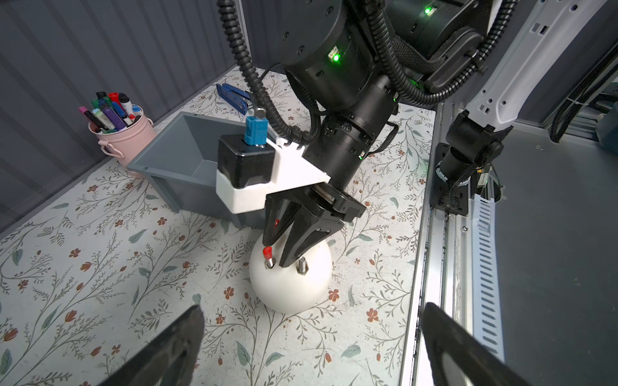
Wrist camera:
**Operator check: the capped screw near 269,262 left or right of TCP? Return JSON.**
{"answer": "left"}

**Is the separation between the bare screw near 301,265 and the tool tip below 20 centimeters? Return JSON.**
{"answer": true}

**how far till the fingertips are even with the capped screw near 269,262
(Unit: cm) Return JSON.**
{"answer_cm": 13.2}

